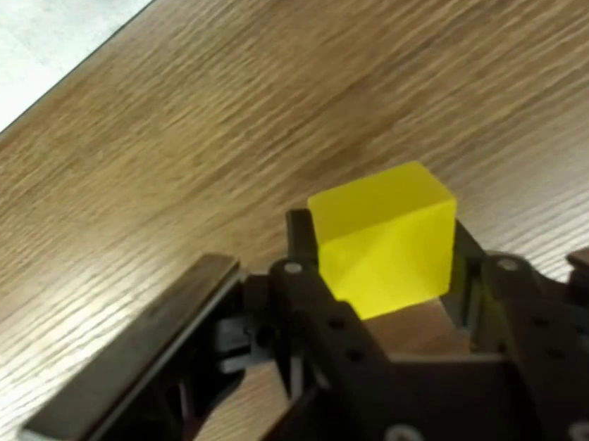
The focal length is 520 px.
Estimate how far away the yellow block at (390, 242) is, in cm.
15.2
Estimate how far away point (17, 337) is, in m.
0.233
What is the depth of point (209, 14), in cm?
17.2
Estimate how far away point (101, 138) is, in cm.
19.1
